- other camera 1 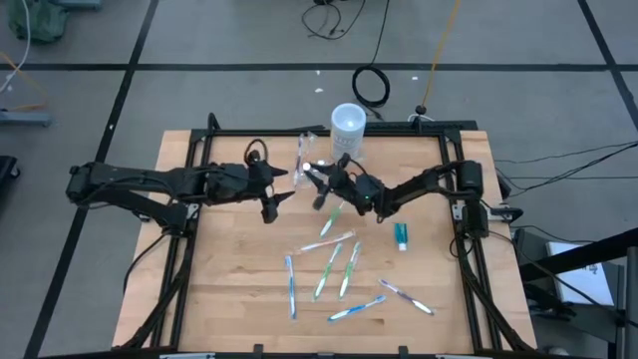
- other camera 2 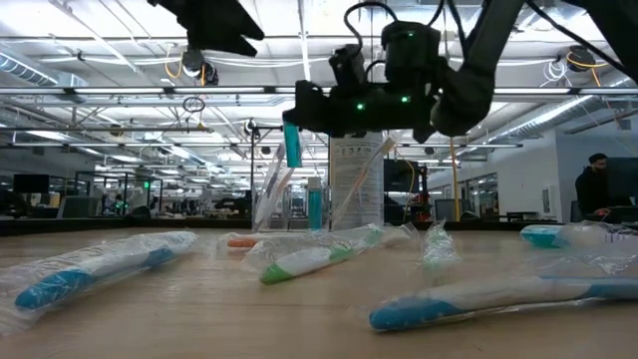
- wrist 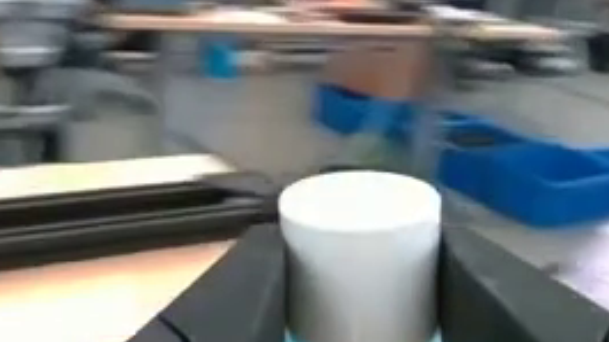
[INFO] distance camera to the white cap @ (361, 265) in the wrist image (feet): 0.3
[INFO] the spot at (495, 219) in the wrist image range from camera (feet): 9.6
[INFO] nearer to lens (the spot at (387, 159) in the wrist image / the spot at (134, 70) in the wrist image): spot at (387, 159) in the wrist image
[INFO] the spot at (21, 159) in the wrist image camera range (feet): 6.9
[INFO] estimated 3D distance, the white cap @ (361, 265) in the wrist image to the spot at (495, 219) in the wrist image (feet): 9.6
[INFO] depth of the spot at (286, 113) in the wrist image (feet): 12.6
